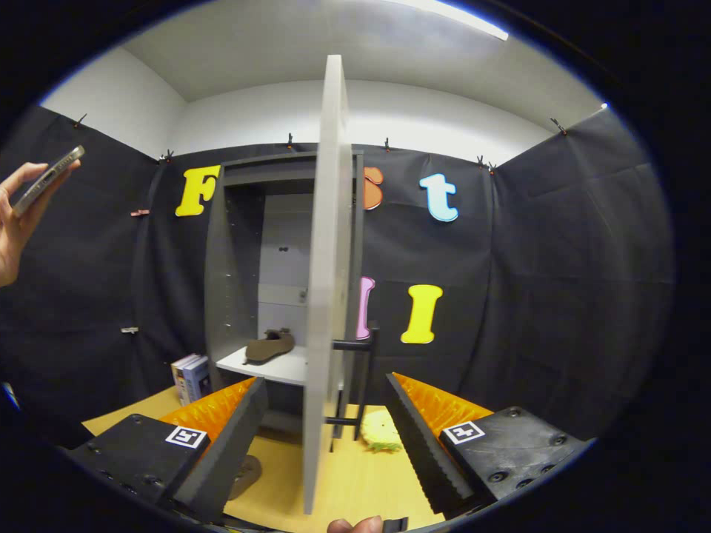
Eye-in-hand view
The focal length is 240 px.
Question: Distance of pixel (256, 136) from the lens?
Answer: around 1.051 meters

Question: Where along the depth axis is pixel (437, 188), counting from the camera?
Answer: around 1.030 meters

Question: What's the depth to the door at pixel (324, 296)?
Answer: around 0.170 meters

